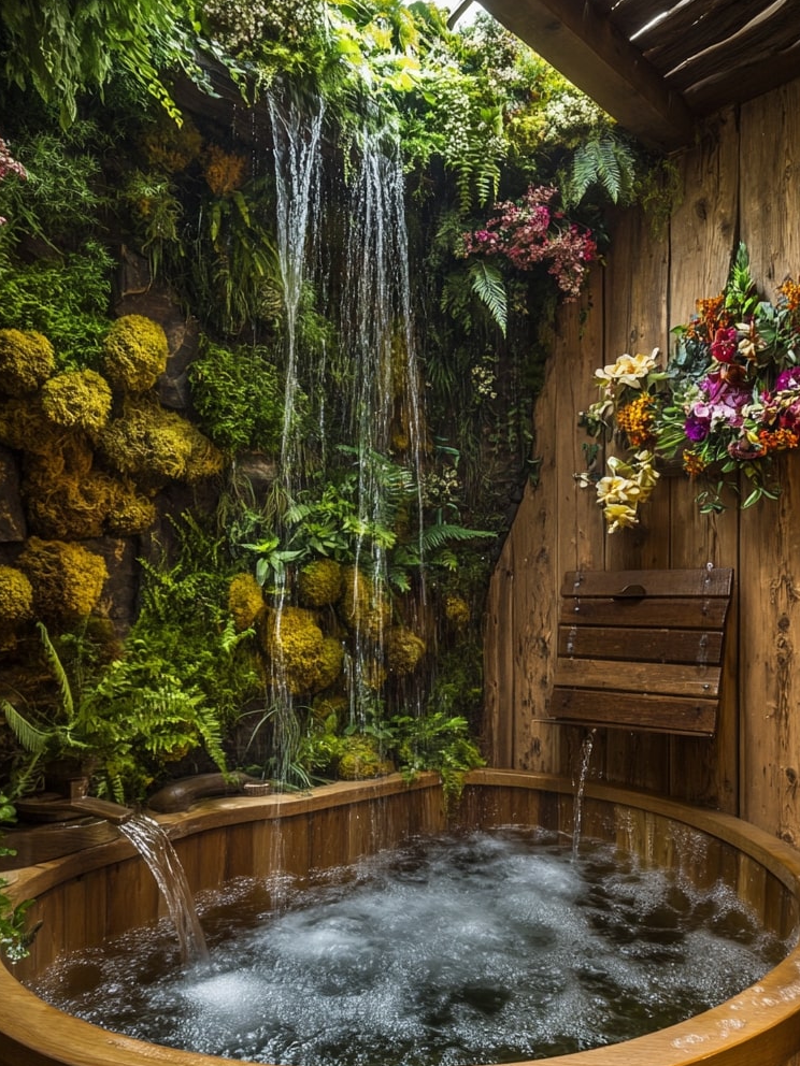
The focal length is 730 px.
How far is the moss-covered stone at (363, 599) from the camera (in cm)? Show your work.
Opposite edges: (356, 567), (356, 634)
Physical size ≈ 30.9 cm
Size in the image = 634 − 567 = 67 px
Depth = focal length × physical size / size in the image = 730 × 30.9 / 67 = 336.7 cm
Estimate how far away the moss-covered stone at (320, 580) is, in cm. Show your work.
Opposite edges: (321, 559), (320, 608)
Physical size ≈ 21.3 cm
Size in the image = √((321 − 320)² + (608 − 559)²) = 49 px
Depth = focal length × physical size / size in the image = 730 × 21.3 / 49 = 317.3 cm
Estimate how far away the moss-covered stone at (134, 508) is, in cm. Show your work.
Opposite edges: (127, 480), (127, 536)
Physical size ≈ 20.4 cm
Size in the image = 536 − 480 = 56 px
Depth = focal length × physical size / size in the image = 730 × 20.4 / 56 = 265.9 cm
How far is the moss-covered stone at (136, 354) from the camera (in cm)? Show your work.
Opposite edges: (135, 314), (135, 394)
Physical size ≈ 29.0 cm
Size in the image = 394 − 314 = 80 px
Depth = focal length × physical size / size in the image = 730 × 29.0 / 80 = 264.6 cm
